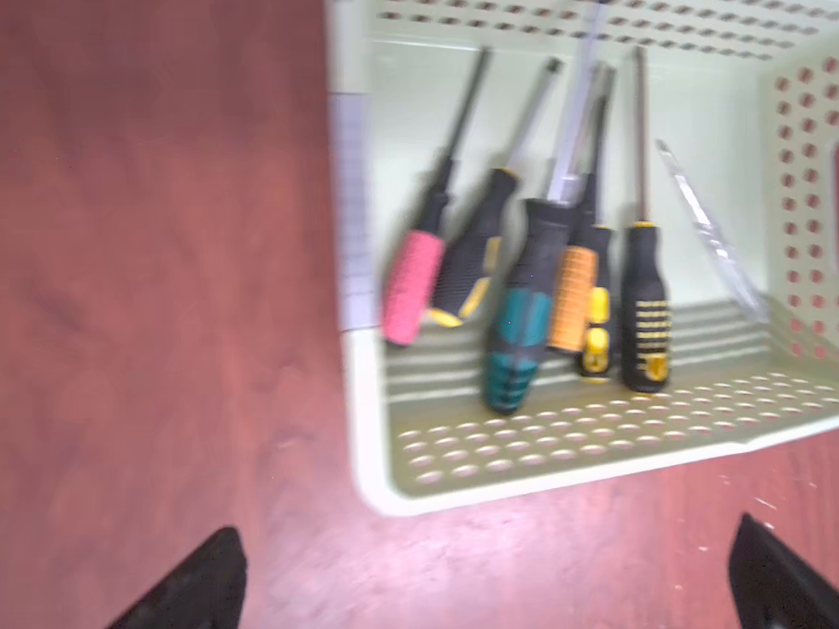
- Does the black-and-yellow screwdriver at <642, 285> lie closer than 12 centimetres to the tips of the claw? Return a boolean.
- False
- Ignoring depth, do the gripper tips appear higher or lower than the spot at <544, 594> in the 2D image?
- Higher
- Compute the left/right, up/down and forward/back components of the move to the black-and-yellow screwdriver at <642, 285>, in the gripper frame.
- Right by 8.6 centimetres, down by 5.6 centimetres, forward by 18.4 centimetres
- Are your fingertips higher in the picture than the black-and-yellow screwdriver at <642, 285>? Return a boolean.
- False
